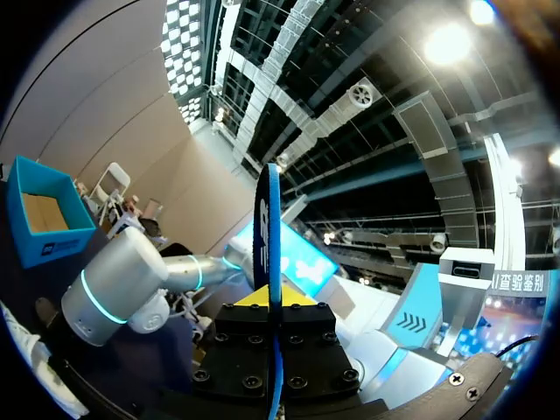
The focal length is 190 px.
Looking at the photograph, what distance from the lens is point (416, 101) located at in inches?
127.97

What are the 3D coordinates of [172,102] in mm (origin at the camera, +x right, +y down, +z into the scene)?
(-1350, -1432, 1767)

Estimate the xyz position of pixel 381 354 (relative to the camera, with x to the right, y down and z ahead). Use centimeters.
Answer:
(29.0, 39.2, 34.4)

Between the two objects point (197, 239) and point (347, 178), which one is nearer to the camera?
point (197, 239)

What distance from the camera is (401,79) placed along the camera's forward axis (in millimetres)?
3260

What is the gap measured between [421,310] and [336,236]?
325.71 inches

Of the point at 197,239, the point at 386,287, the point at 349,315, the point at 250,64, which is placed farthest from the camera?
the point at 386,287

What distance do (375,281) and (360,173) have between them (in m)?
5.989

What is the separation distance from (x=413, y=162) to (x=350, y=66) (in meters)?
3.562

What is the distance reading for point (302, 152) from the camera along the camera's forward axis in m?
7.282

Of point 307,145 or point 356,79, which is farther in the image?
point 307,145

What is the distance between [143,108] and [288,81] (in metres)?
6.050

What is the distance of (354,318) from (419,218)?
5.290 m

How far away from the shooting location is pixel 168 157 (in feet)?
7.193

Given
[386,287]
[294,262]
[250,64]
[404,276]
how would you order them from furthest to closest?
1. [386,287]
2. [404,276]
3. [250,64]
4. [294,262]

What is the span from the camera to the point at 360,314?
8.168ft

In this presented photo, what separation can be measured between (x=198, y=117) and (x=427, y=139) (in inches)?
461.52

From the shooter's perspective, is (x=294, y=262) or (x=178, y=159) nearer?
(x=294, y=262)

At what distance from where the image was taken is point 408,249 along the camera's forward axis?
21.302 feet

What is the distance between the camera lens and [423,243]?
5639 millimetres

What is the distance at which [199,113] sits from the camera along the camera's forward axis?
30.385ft

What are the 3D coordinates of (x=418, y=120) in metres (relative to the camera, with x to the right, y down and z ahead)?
(3.922, -2.636, 3.551)

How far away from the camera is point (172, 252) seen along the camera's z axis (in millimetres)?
1446
